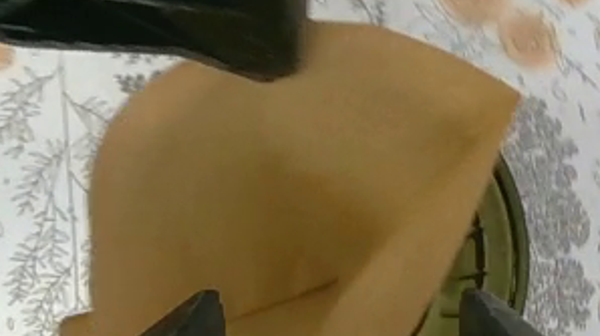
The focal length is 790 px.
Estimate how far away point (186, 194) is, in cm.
19.4
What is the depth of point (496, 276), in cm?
20.6
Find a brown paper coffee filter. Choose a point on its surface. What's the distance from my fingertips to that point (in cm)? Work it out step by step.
Where the fingertips would meet: at (336, 314), depth: about 14.9 cm
Brown paper coffee filter: at (313, 194), depth: about 21.9 cm
Forward = object depth - fingertip depth = 21.9 - 14.9 = 7.0 cm
Right of the fingertips: about -0.7 cm
Down from the fingertips: about -2.4 cm
Distance = sqrt(forward^2 + right^2 + down^2) = sqrt(7.0^2 + (-0.7)^2 + (-2.4)^2) = 7.4 cm
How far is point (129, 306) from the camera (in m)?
0.174
